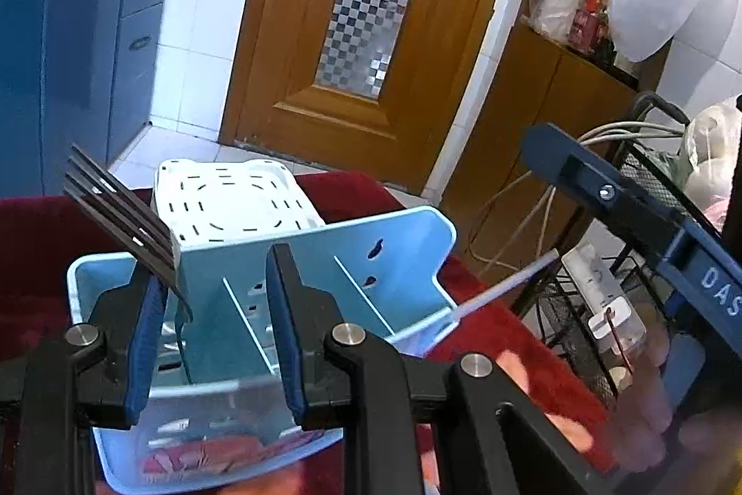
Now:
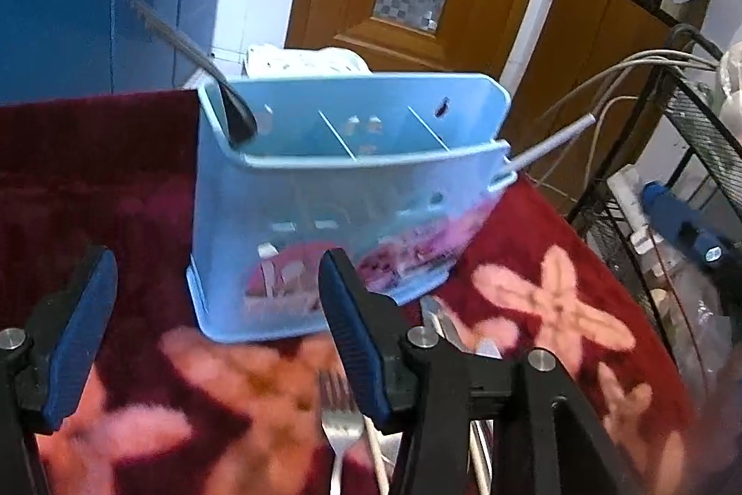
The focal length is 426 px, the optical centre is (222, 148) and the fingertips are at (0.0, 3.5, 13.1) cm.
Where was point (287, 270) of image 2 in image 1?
[186, 458]
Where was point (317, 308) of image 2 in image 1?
[230, 470]
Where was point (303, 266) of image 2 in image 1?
[202, 454]
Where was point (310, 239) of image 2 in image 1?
[206, 436]
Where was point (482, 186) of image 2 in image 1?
[421, 348]
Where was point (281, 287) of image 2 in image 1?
[181, 467]
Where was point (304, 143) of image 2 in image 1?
[204, 318]
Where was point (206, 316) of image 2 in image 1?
[111, 469]
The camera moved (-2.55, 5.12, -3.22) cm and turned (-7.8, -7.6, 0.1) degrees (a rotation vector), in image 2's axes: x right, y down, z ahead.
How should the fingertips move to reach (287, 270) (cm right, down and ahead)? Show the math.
Same point in image 1: (186, 458)
Lens distortion: too large to triangulate
Depth ≈ 19.1 cm
Right of the camera ≈ 3.0 cm
Down from the camera ≈ 5.7 cm
From the fingertips = (right, down, depth) - fingertips = (3.0, 5.7, 19.1) - (0.0, 3.5, 13.1) = (3.0, 2.2, 6.0) cm
Is that point where the fingertips would close? no
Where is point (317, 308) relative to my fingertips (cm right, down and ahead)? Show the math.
Same point in image 1: (230, 470)
Lens distortion: too large to triangulate
Depth ≈ 22.5 cm
Right of the camera ≈ 5.4 cm
Down from the camera ≈ 9.1 cm
From the fingertips = (right, down, depth) - fingertips = (5.4, 9.1, 22.5) - (0.0, 3.5, 13.1) = (5.4, 5.6, 9.4) cm
Is that point where the fingertips would close? no
